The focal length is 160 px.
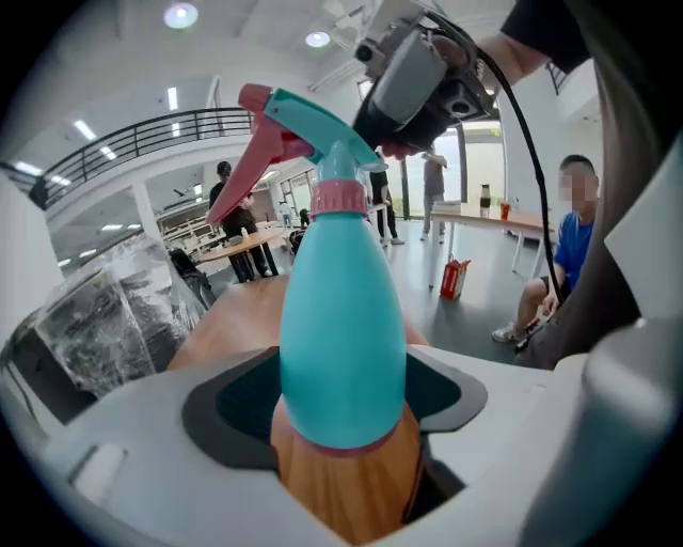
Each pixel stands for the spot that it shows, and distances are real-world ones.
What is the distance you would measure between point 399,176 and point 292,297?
4472mm

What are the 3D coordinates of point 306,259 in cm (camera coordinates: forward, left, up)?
(8.7, 1.9, 0.5)

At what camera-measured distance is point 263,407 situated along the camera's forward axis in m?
0.069

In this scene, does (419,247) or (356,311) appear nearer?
(356,311)

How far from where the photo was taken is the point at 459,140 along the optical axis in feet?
8.027

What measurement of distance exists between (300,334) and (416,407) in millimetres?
84

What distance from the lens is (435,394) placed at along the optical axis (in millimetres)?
62

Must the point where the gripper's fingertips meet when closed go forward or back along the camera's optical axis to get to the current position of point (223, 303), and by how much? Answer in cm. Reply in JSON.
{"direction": "forward", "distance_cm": 36.6}

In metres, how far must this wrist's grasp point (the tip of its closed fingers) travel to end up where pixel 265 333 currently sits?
0.299

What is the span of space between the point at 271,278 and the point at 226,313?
21.8 centimetres

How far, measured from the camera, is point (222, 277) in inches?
112.29

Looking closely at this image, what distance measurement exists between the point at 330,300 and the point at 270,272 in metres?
2.469

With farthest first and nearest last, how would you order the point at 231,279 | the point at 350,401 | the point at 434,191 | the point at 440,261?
the point at 231,279, the point at 434,191, the point at 440,261, the point at 350,401

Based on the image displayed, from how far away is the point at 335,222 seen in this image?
0.087 m

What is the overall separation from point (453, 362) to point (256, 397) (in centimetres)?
10.3

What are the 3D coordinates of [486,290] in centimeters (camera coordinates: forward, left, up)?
(131.3, -147.9, -22.1)

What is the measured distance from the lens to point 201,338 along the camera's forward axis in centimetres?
32.8

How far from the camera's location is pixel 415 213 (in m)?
3.873

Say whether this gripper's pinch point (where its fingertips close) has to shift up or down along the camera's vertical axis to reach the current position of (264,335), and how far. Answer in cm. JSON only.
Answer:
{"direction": "down", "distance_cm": 9.7}

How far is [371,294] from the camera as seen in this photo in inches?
3.15

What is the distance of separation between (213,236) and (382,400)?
4.112 meters

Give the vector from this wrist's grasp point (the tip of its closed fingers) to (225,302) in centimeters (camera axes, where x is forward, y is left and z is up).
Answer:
(37.3, 40.6, -6.6)

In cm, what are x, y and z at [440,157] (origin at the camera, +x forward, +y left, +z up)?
(201.8, -156.7, 175.4)

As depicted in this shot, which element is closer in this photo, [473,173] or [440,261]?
[440,261]

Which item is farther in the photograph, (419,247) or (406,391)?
(419,247)

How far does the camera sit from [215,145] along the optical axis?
2.175 metres

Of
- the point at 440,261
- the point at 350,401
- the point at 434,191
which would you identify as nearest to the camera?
the point at 350,401
